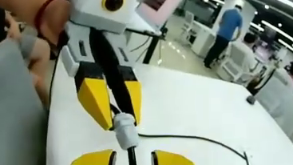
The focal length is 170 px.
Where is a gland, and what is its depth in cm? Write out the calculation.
Location: (125, 131)
Endpoints: (114, 134), (136, 127)
Span in the image = √((136 − 114)² + (134 − 127)²) = 23 px
Physical span ≈ 2.0 cm
Distance = focal length × physical span / span in the image = 170 × 2.0 / 23 = 14.8 cm
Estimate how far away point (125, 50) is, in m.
0.218
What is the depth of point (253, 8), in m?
4.219
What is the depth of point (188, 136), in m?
0.426
